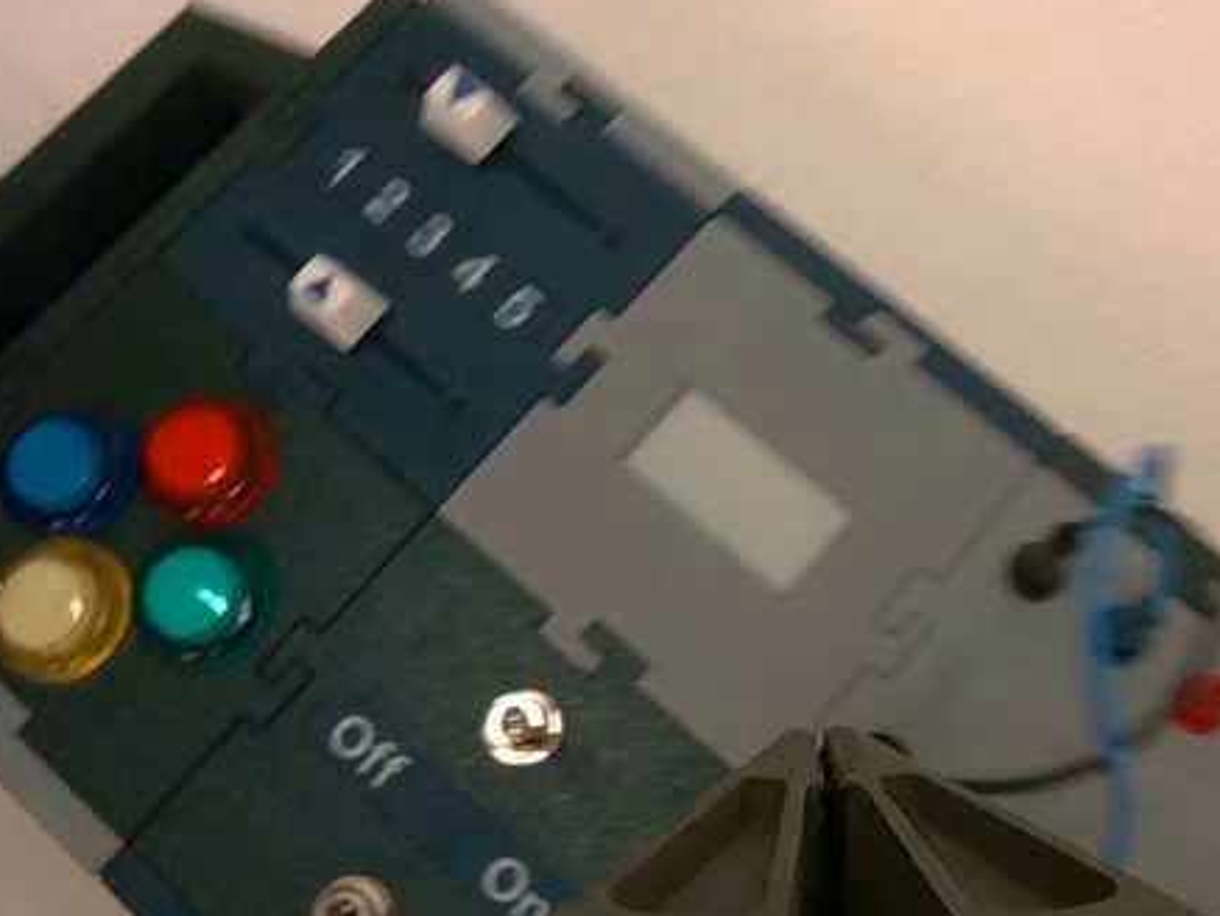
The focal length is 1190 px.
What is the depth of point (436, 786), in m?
0.262
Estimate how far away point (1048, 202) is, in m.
0.374
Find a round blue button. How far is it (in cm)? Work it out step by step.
Position in the image: (60, 462)
Edges: (4, 466), (107, 466)
Size in the image = 107 - 4 = 103 px
True size ≈ 2.3 cm
Depth = focal length * true size / size in the image = 1190 * 2.3 / 103 = 26.6 cm
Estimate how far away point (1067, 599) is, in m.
0.268
